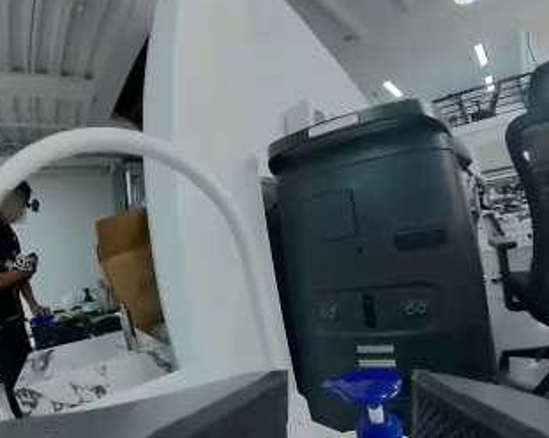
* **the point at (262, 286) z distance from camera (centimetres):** 21.0
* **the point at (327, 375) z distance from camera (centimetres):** 64.1
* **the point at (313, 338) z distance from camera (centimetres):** 68.2
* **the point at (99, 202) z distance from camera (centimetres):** 336.3
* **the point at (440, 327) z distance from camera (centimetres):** 50.1
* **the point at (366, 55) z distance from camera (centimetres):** 523.2
